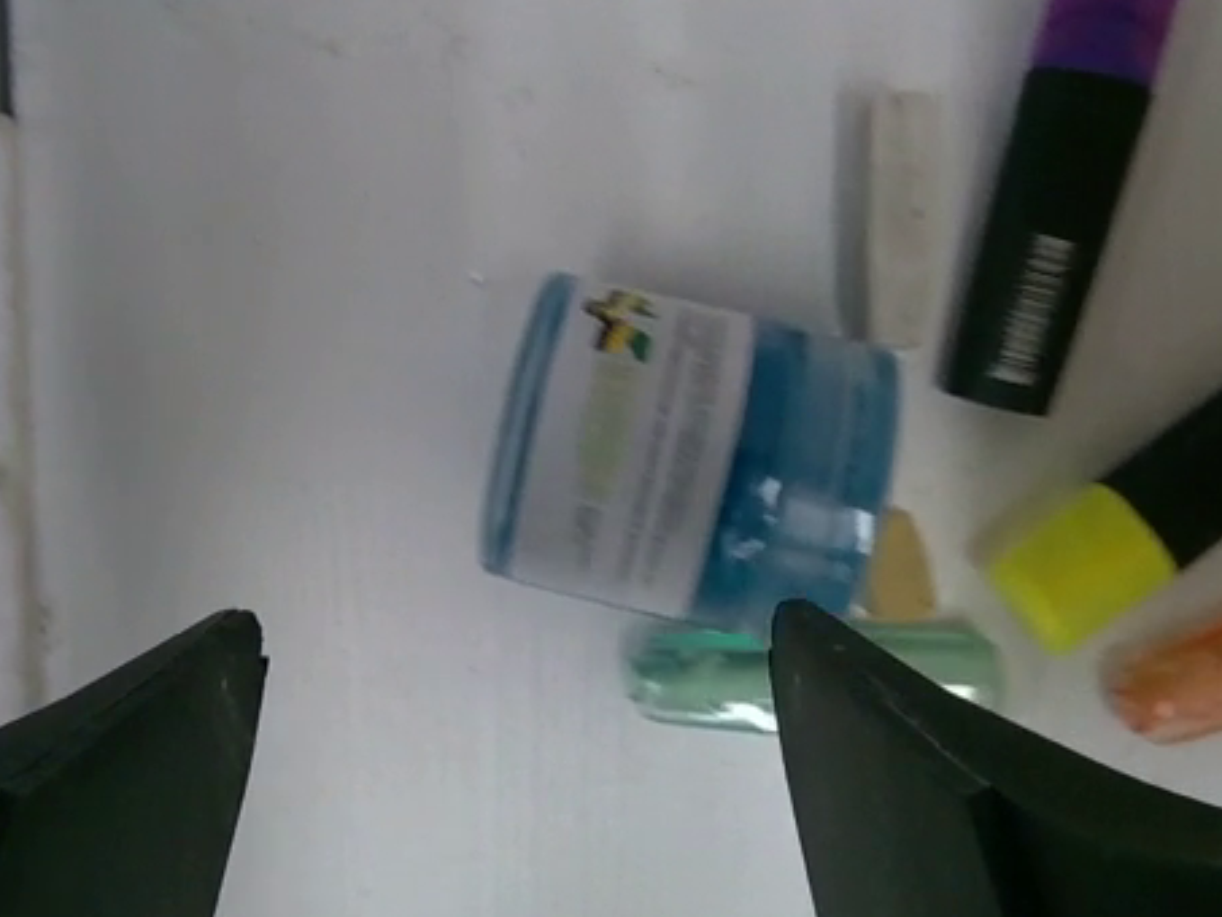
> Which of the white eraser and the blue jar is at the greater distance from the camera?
That's the white eraser.
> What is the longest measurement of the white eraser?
close to 53 mm
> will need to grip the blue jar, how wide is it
Probably around 70 mm.
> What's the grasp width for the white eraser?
Roughly 15 mm.
